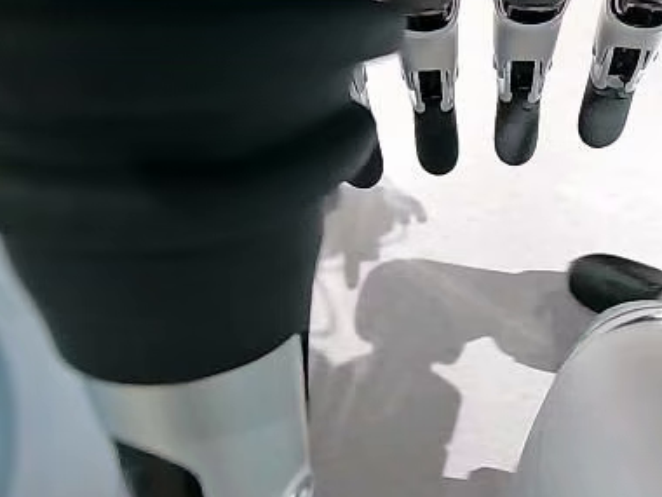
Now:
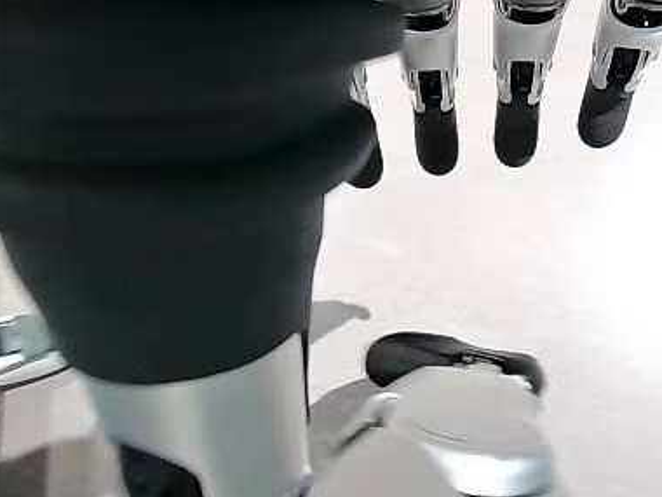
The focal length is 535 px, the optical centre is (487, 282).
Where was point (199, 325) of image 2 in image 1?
on the gripper
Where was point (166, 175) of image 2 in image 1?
on the gripper
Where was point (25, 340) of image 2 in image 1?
hidden
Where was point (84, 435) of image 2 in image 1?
hidden
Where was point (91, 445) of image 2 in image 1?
hidden
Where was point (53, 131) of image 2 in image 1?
on the gripper
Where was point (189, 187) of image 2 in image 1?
on the gripper
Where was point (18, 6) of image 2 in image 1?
on the gripper
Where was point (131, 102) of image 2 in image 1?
on the gripper
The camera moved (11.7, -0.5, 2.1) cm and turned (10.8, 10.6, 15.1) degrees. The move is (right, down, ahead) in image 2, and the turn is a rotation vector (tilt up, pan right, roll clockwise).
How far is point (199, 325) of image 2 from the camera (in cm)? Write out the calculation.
Same point in image 1: it moves with the camera, so can't triangulate
Estimated depth ≈ 5.3 cm
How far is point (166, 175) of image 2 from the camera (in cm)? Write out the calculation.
Same point in image 1: it moves with the camera, so can't triangulate
Estimated depth ≈ 4.6 cm
